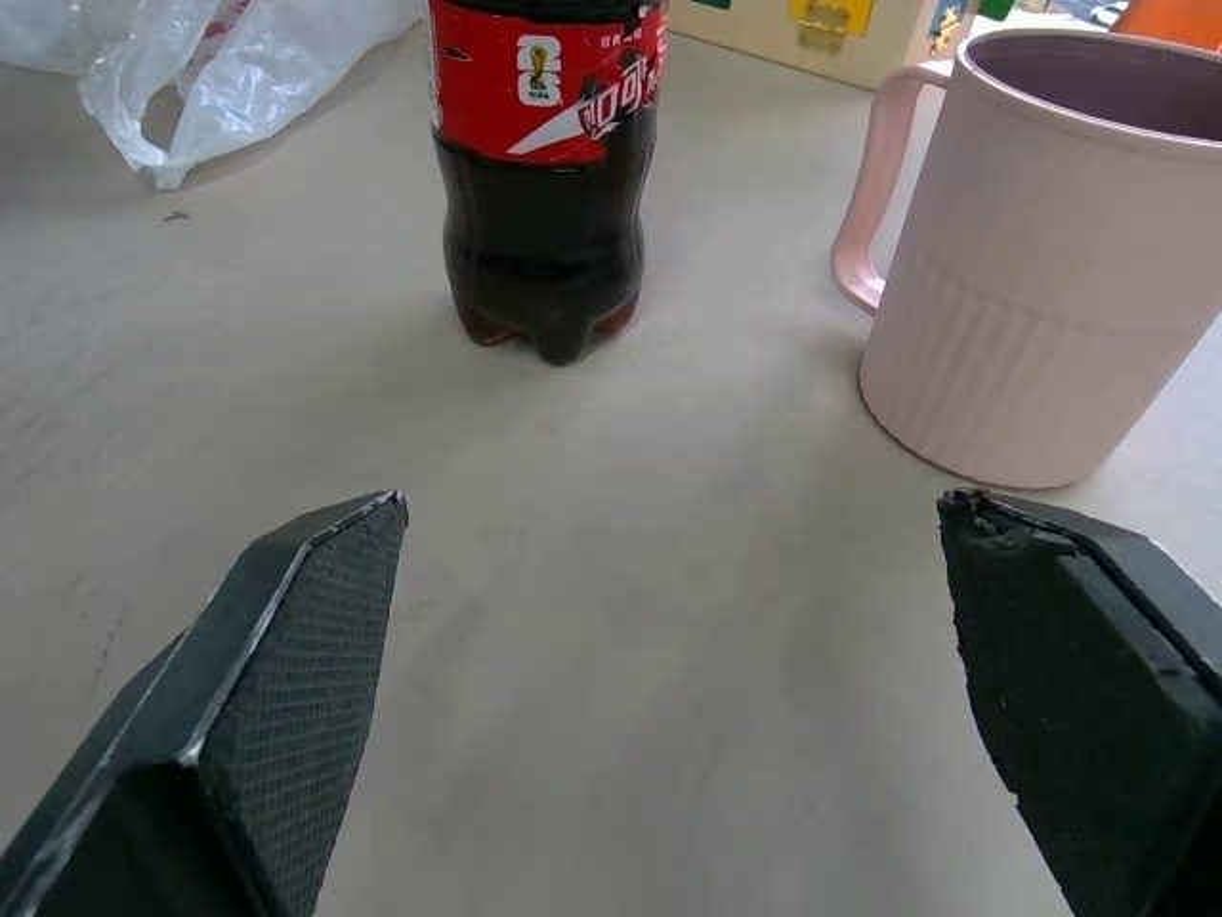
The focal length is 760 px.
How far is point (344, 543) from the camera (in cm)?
8.1
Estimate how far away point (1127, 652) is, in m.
0.06
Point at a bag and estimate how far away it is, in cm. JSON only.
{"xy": [249, 62], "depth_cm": 31.4}
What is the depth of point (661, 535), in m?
0.18
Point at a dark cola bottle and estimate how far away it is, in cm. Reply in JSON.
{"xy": [545, 85], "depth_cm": 16.9}
